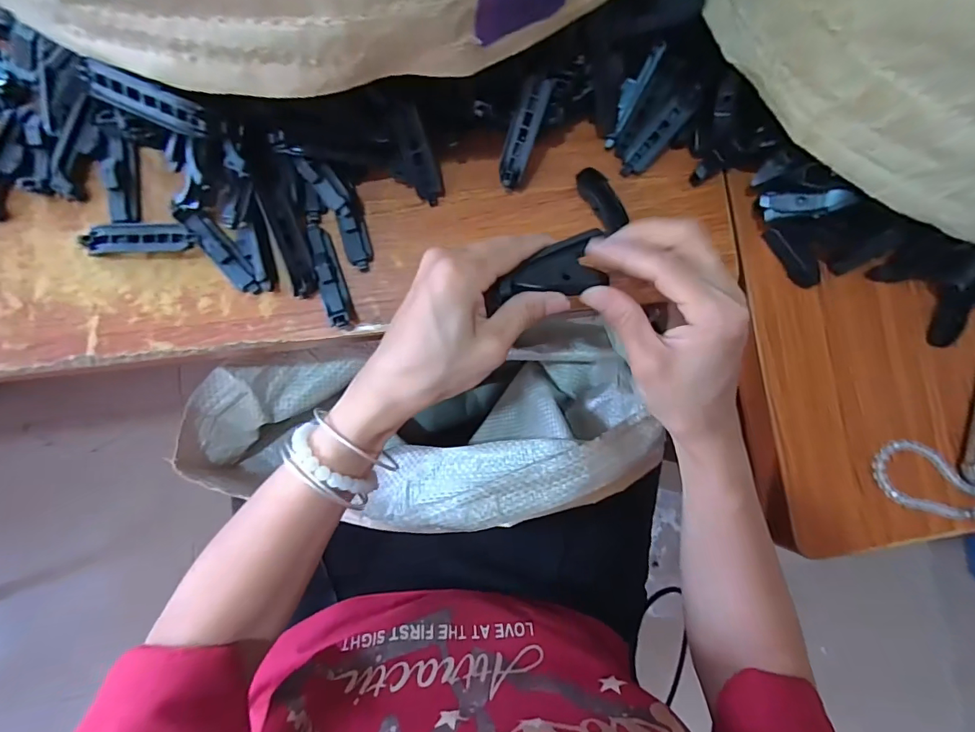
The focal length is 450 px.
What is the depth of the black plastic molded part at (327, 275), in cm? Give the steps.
Opposite edges: (312, 222), (345, 327)
True size ≈ 7.5 cm
Size in the image = √((345 − 312)² + (327 − 222)²) = 110 px
Depth = focal length × true size ÷ size in the image = 450 × 7.5 ÷ 110 = 30.7 cm
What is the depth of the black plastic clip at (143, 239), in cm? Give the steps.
Opposite edges: (78, 240), (194, 237)
True size ≈ 7.7 cm
Size in the image = √((194 − 78)² + (240 − 237)²) = 116 px
Depth = focal length × true size ÷ size in the image = 450 × 7.7 ÷ 116 = 29.9 cm
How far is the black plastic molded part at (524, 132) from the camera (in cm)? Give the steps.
Opposite edges: (542, 75), (504, 187)
True size ≈ 7.9 cm
Size in the image = √((542 − 504)² + (187 − 75)²) = 118 px
Depth = focal length × true size ÷ size in the image = 450 × 7.9 ÷ 118 = 30.1 cm
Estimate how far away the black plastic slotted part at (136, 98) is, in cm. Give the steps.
Opposite edges: (81, 70), (206, 124)
True size ≈ 7.5 cm
Size in the image = √((206 − 81)² + (124 − 70)²) = 136 px
Depth = focal length × true size ÷ size in the image = 450 × 7.5 ÷ 136 = 24.8 cm
